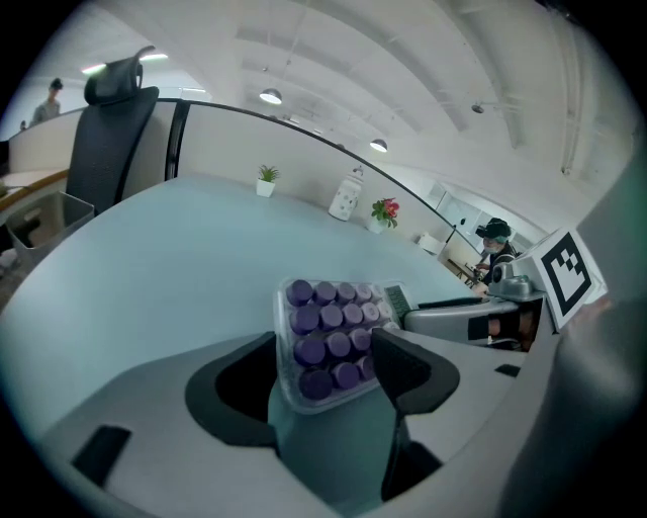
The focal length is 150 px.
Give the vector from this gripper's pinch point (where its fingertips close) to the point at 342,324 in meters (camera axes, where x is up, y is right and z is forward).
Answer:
(0.002, 0.005, 0.001)

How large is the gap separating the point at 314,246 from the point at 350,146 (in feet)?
22.422

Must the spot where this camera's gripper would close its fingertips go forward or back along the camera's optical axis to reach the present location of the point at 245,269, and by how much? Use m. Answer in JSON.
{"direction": "forward", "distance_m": 0.061}

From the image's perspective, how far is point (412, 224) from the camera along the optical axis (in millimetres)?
854

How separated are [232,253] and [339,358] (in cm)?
17.6

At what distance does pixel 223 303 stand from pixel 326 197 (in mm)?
566

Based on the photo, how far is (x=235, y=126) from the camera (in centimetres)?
36.3

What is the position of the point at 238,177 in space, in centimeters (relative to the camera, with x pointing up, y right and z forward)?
(27.9, -30.4, 45.9)

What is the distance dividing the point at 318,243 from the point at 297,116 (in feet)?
21.755

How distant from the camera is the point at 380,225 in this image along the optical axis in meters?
0.551

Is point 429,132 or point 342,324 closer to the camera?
point 342,324

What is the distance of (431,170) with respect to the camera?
345.8 cm

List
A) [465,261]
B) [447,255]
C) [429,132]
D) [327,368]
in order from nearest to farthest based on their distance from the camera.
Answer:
[327,368] → [447,255] → [465,261] → [429,132]

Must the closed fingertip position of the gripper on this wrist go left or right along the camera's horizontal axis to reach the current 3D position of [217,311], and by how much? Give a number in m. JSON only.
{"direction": "left", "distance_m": 0.103}

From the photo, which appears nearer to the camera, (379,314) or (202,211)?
(379,314)

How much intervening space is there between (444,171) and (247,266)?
4.976m

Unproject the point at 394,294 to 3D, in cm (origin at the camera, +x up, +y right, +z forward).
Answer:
(-3.8, 7.0, 14.3)

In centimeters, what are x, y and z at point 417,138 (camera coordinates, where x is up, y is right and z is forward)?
(370.1, 286.7, 360.5)

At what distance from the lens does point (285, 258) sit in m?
0.225

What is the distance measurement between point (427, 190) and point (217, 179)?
4967mm

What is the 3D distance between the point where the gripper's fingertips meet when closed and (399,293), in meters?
0.079

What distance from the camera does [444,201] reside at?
13.660 ft

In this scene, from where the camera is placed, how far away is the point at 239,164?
17.16 inches

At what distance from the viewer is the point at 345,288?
12.1 centimetres

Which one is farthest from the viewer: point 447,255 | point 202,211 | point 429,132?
point 429,132

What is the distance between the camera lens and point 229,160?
417 millimetres

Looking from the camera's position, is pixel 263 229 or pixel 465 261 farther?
pixel 465 261
